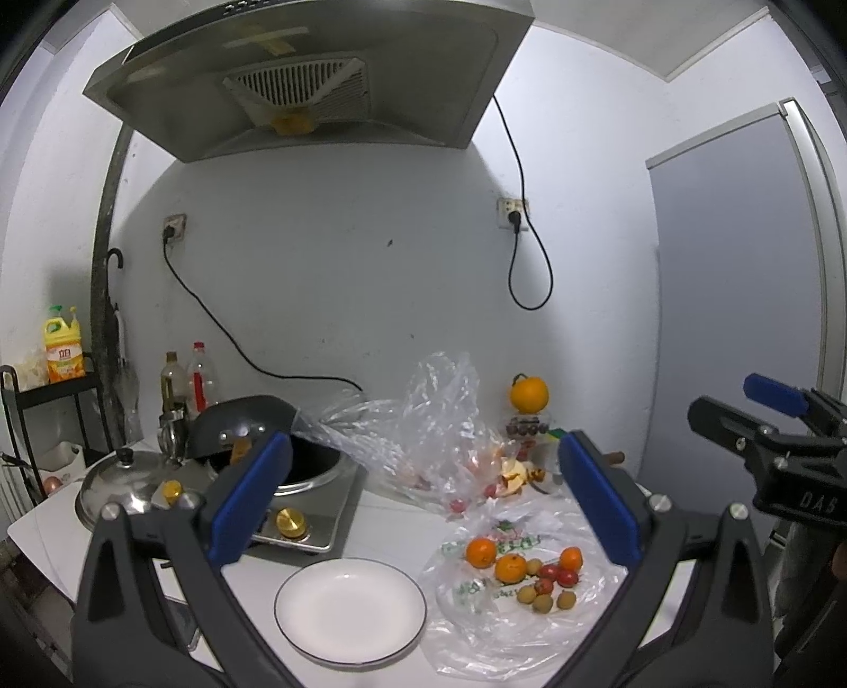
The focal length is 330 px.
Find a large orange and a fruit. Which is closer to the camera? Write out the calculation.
Large orange: pixel (530, 395), depth ≈ 72.7 cm
Fruit: pixel (510, 569), depth ≈ 33.9 cm
Depths: 33.9 < 72.7
Answer: fruit
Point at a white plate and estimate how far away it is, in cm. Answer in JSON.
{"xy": [348, 612], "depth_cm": 28.2}
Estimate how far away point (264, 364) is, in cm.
79.2
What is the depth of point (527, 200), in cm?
82.4
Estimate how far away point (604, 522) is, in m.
0.07
